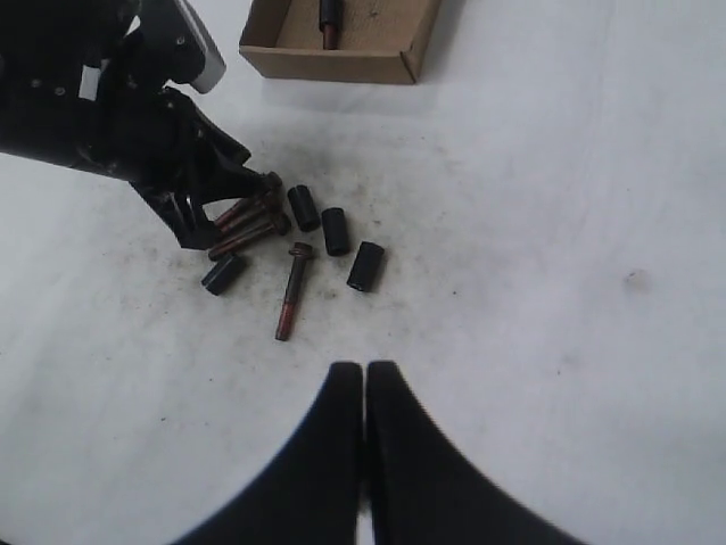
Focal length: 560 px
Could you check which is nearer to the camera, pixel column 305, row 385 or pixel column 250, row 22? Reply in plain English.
Looks like pixel column 305, row 385.
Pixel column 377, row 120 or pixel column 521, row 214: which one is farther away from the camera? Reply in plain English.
Pixel column 377, row 120 lies farther out.
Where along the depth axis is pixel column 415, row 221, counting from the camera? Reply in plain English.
About 41.1 cm from the camera.
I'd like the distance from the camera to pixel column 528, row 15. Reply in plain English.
I'd say 43.0 cm.
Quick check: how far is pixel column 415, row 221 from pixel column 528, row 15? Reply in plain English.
That's roughly 18.7 cm.
